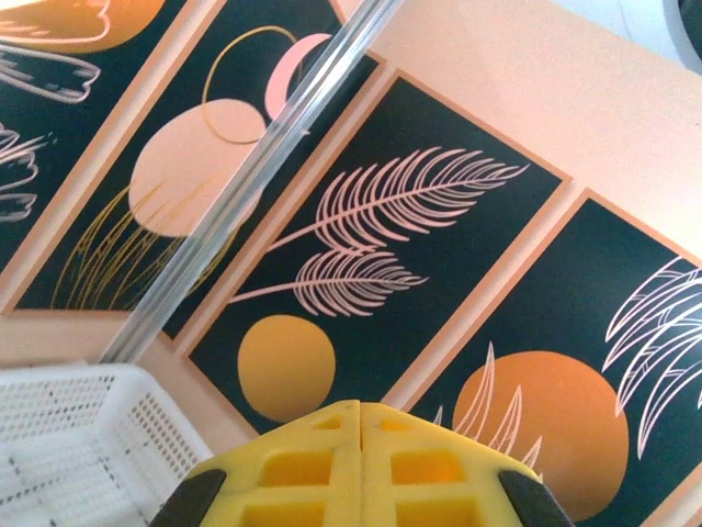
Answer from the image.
Q1. What's the range from the camera to the white basket at pixel (66, 439)?
A1. 59.2 cm

Q2. Depth of the point at (204, 459) from the viewer?
A2. 59.9 cm

Q3. What's the spatial distance between the point at (225, 435) and the patterned wall panels at pixel (362, 275)?
A3. 36.2 cm

Q4. Can you tell how far the point at (368, 18) is from the camera?
A4. 70.0 cm

